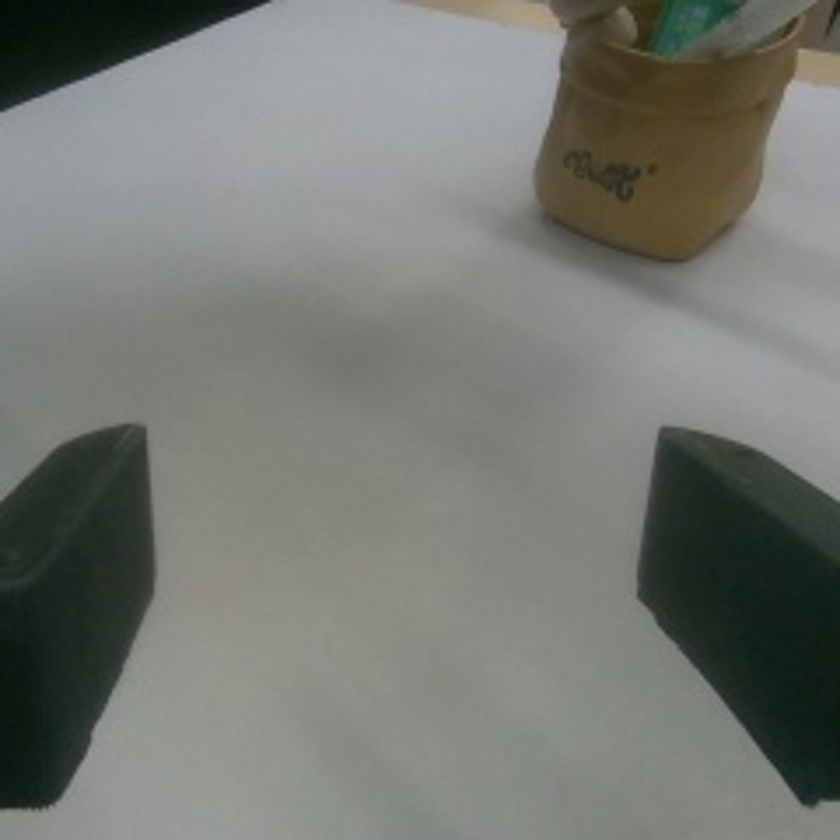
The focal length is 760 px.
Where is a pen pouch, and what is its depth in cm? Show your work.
Position in the image: (659, 120)
Edges: (559, 100), (763, 149)
Size in the image = sqrt((763 - 559)^2 + (149 - 100)^2) = 210 px
True size ≈ 7.4 cm
Depth = focal length * true size / size in the image = 760 * 7.4 / 210 = 26.8 cm
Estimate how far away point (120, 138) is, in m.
0.444
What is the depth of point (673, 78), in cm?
24.6
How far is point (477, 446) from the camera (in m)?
0.240
